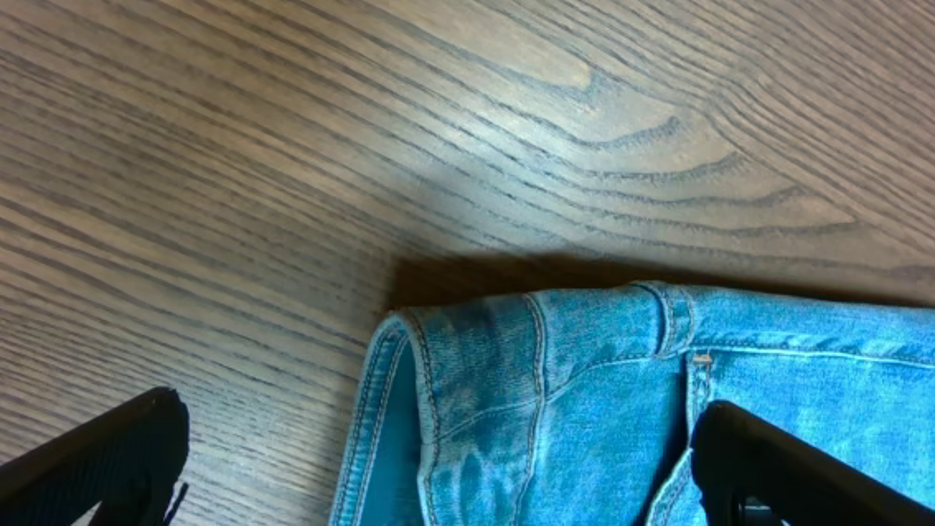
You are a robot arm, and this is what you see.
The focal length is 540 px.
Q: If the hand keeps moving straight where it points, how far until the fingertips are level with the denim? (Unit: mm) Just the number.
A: 58
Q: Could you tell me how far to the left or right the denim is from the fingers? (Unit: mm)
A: 29 to the right
